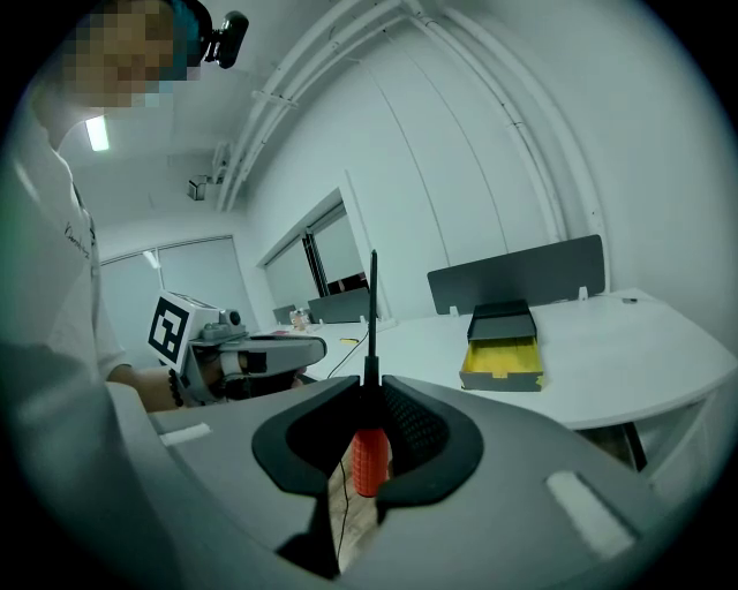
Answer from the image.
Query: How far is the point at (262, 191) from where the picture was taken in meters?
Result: 1.97 m
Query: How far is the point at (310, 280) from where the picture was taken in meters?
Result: 1.90 m
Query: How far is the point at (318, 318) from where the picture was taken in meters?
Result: 1.62 m
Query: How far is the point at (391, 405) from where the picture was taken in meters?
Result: 0.09 m
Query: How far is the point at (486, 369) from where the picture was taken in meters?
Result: 0.41 m
